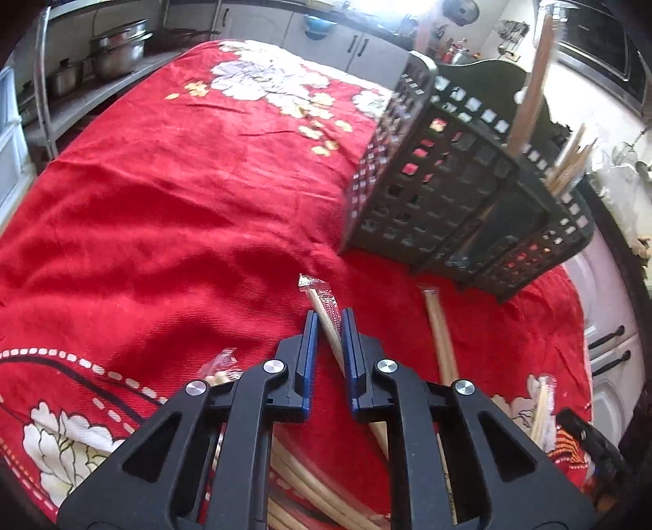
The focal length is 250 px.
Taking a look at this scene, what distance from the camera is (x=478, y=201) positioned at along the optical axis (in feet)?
0.385

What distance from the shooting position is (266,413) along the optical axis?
0.204 ft

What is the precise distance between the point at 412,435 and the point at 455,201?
0.379 feet

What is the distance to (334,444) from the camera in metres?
0.093

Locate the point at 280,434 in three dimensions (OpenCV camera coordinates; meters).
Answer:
(-0.019, 0.076, 0.089)

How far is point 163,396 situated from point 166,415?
0.042m

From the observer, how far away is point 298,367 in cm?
8.1

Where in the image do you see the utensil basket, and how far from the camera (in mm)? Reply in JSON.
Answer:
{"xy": [461, 196], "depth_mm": 117}

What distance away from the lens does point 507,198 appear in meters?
0.111

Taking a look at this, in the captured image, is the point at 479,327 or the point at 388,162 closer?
the point at 388,162

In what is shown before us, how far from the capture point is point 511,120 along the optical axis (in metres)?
0.126

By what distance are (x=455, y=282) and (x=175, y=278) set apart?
19.2 cm

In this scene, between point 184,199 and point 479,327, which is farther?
point 479,327

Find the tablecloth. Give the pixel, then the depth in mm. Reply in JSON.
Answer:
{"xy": [163, 212], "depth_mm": 123}

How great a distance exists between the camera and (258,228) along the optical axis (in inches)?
5.33

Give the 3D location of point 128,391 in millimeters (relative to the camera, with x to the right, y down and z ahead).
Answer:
(-86, 58, 73)

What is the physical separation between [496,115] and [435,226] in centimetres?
10.3

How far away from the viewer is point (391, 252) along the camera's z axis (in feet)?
0.531

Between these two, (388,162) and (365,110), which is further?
(365,110)
